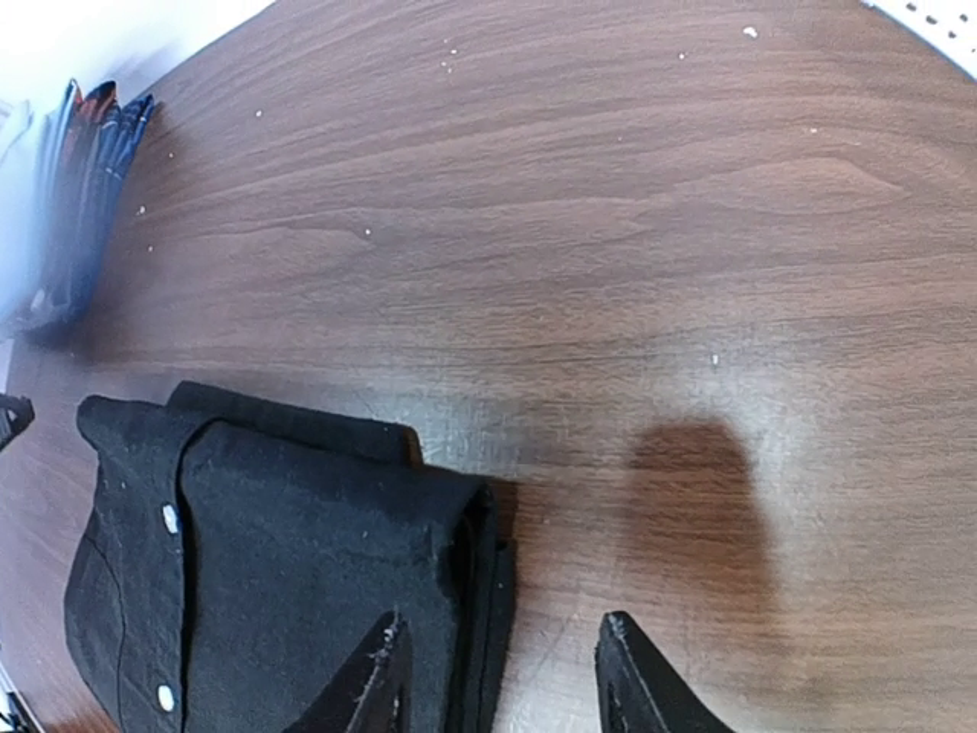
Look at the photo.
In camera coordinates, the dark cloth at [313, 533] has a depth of 148 mm.
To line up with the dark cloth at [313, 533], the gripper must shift left.
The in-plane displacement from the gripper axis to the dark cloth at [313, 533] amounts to 58 mm left and 21 mm down.
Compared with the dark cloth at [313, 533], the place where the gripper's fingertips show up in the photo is lower.
